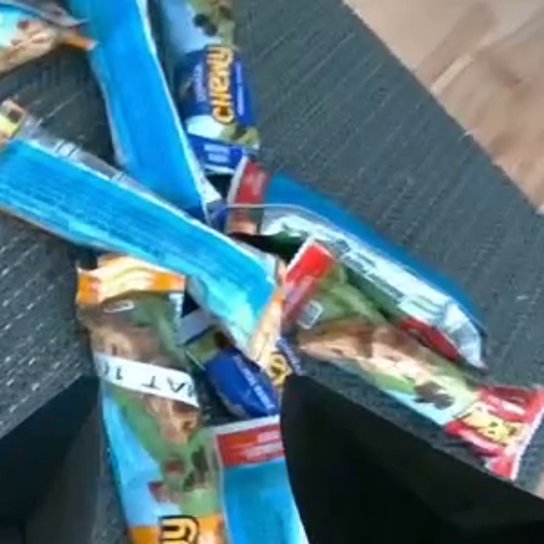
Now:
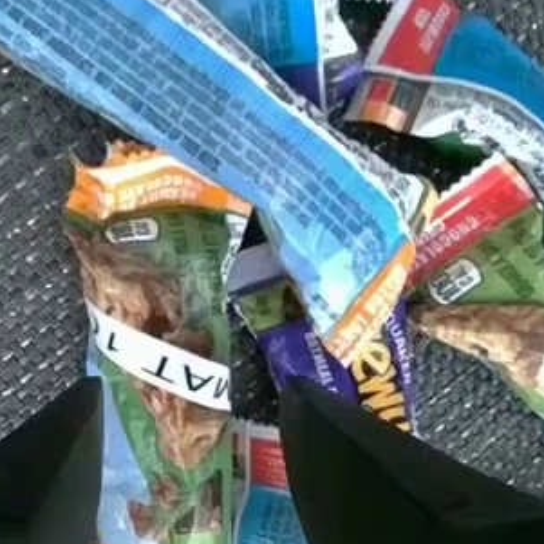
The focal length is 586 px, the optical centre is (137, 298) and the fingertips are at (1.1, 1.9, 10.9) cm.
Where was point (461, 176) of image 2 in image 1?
[294, 253]
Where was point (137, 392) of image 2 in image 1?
[140, 402]
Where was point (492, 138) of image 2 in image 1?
[303, 230]
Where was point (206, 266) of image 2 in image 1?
[166, 319]
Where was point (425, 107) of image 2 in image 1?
[264, 220]
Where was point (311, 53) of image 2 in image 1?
[197, 201]
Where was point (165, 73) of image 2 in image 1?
[126, 214]
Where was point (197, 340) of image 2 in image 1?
[171, 362]
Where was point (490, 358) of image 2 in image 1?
[344, 355]
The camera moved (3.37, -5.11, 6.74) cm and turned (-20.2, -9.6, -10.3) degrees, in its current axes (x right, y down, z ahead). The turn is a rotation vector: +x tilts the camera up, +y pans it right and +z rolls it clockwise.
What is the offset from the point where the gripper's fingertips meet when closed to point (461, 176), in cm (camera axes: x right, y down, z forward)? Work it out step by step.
Match in image 1: (294, 253)
Lens distortion: small
Without the rotation = (294, 253) rotated by (20.2, 9.6, 10.3) degrees = (453, 65)
Parallax in y = 65 - 176 = -111 px
Pixels from centre = 65 - 298 = -233 px
Depth = (focal length × move down - pixels from centre × move ahead) / parallax = (586 × (-5.11) - (-233) × 6.74) / (-111) = (-2994.46 - (-1570.42)) / (-111) = -1424.04 / (-111) = 12.8 cm
Right of the camera = (x - centre x) × depth / focal length = (461 - 137) × 12.8 / 586 = 7.1 cm
Down from the camera = (y - centre y) × depth / focal length = (176 - 298) × 12.8 / 586 = -2.7 cm
Offset = (right, down, depth) - fingertips = (7.1, -2.7, 12.8) - (1.1, 1.9, 10.9) = (6.0, -4.6, 1.9) cm
Between the fingers? no
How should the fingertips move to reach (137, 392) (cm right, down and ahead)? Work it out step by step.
Match in image 1: (140, 402)
Lens distortion: small
Without the rotation = (140, 402) rotated by (20.2, 9.6, 10.3) degrees = (240, 202)
Parallax in y = 202 - 392 = -190 px
Pixels from centre = 202 - 298 = -96 px
Depth = (focal length × move down - pixels from centre × move ahead) / parallax = (586 × (-5.11) - (-96) × 6.74) / (-190) = (-2994.46 - (-647.04)) / (-190) = -2347.42 / (-190) = 12.4 cm
Right of the camera = (x - centre x) × depth / focal length = (137 - 137) × 12.4 / 586 = 0.0 cm
Down from the camera = (y - centre y) × depth / focal length = (392 - 298) × 12.4 / 586 = 2.0 cm
Offset = (right, down, depth) - fingertips = (0.0, 2.0, 12.4) - (1.1, 1.9, 10.9) = (-1.1, 0.1, 1.5) cm
Between the fingers? maybe
